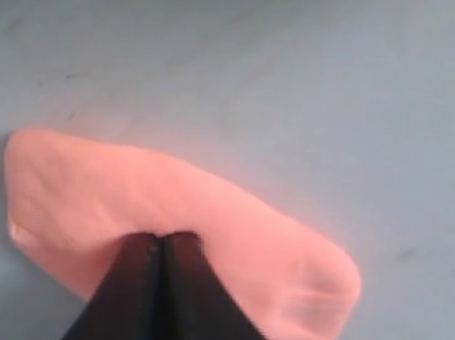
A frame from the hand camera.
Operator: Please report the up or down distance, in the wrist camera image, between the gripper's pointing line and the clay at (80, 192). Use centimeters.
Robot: Should be 1.7 centimeters up.
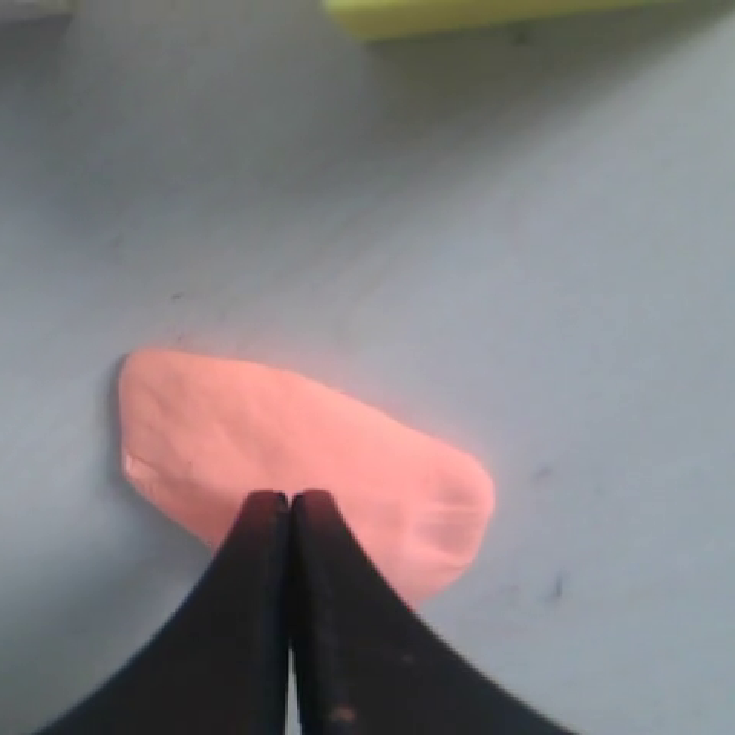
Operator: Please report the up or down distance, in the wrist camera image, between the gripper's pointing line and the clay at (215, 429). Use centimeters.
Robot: Should be 1.0 centimeters up.
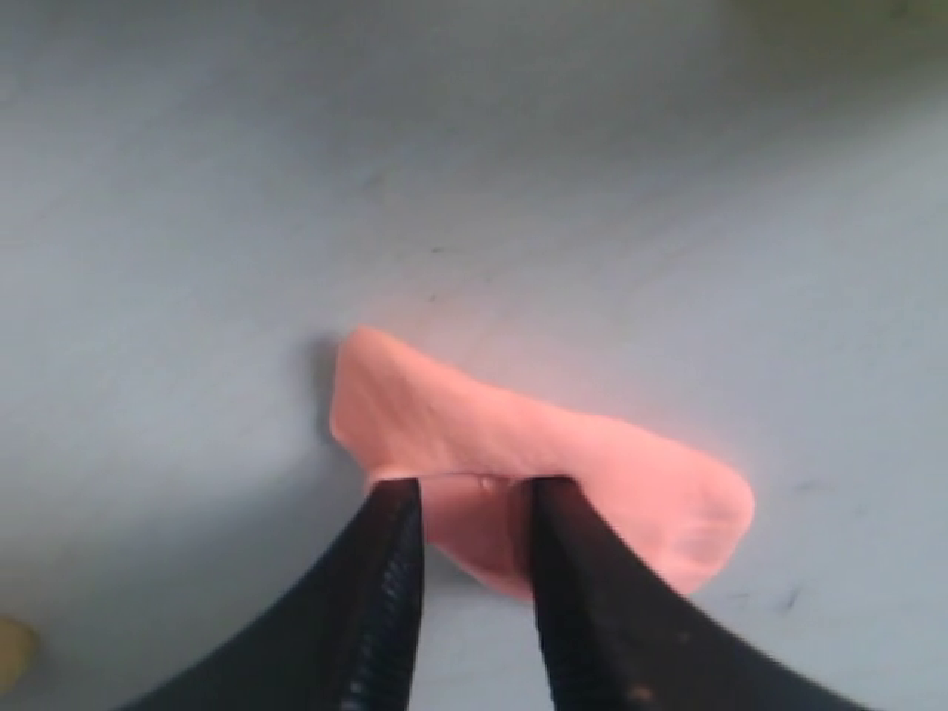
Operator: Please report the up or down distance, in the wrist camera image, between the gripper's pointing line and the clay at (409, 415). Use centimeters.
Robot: Should be 1.9 centimeters up.
